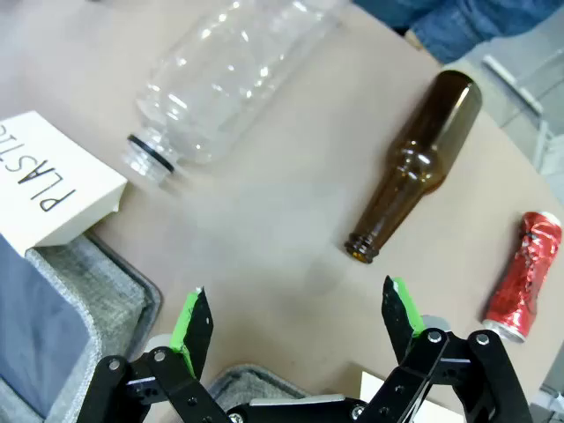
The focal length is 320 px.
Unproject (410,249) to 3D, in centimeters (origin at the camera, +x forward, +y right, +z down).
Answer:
(26.6, 11.2, 2.9)

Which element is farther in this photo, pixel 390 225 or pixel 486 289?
pixel 486 289

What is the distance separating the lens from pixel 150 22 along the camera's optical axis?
10.16 inches

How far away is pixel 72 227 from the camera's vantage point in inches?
6.85

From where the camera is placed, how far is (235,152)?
10.08 inches

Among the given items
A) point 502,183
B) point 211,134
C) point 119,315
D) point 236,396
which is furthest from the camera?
point 502,183

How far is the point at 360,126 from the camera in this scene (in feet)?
0.889

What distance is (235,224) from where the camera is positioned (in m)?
0.250

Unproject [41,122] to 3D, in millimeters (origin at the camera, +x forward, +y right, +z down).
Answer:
(203, -198, -78)

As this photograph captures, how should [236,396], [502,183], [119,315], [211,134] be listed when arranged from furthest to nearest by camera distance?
[502,183] > [211,134] > [236,396] > [119,315]

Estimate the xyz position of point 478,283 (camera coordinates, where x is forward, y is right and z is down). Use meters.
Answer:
(0.272, 0.193, 0.065)

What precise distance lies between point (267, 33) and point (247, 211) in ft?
0.557

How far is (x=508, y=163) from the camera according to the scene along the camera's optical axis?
0.292 m

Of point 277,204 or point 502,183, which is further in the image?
point 502,183

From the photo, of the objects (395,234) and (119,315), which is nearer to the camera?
(119,315)

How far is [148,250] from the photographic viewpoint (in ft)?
0.788

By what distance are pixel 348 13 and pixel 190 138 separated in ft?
0.694

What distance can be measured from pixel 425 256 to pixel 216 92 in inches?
9.20

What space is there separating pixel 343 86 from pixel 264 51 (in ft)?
0.259

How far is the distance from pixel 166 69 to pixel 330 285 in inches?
9.29

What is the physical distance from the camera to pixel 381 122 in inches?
10.78

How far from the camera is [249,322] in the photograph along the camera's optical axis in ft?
0.801

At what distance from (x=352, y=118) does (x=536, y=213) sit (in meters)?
0.214
